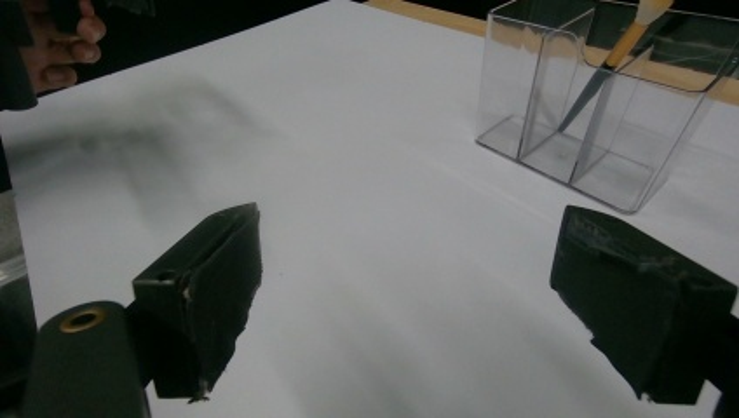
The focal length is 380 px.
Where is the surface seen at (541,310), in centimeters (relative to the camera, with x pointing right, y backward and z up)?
(9.2, -20.2, -5.5)

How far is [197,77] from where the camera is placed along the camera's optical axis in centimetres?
46.0

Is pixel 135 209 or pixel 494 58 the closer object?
pixel 494 58

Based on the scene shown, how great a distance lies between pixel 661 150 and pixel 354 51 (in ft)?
1.179

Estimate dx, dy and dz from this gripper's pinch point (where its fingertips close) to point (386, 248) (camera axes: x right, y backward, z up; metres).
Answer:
(0.002, -0.130, -0.019)

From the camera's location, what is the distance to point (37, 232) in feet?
0.934

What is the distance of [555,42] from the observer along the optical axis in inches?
8.66

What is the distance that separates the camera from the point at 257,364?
195 millimetres

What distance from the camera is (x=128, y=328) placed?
0.058 meters

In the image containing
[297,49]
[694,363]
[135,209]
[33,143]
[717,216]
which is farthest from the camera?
[297,49]

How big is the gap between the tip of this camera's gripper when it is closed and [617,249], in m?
0.056

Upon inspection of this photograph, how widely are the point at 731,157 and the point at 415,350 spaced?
0.899ft

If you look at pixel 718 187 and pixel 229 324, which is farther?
pixel 718 187

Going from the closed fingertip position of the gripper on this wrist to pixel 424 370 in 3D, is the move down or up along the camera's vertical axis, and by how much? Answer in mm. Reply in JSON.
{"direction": "down", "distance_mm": 73}

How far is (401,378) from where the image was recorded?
18.4 cm

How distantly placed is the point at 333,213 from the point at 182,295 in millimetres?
209

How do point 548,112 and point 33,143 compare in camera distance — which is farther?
point 33,143

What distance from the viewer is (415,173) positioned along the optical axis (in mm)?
293

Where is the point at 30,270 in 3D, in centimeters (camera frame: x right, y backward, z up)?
(-23.1, -25.7, -4.3)

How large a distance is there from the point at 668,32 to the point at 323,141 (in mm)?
250

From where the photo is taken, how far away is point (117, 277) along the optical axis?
24.6 cm

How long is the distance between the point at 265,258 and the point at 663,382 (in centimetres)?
21.7

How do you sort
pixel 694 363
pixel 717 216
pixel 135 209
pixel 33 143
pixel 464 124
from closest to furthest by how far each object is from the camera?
1. pixel 694 363
2. pixel 717 216
3. pixel 135 209
4. pixel 464 124
5. pixel 33 143

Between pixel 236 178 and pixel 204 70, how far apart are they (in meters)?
0.242

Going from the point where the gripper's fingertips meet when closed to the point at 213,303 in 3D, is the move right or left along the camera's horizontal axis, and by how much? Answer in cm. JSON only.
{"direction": "left", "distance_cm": 3.7}

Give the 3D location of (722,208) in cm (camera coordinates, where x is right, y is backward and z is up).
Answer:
(22.6, -24.0, 0.0)

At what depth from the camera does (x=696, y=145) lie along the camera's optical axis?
0.936 ft
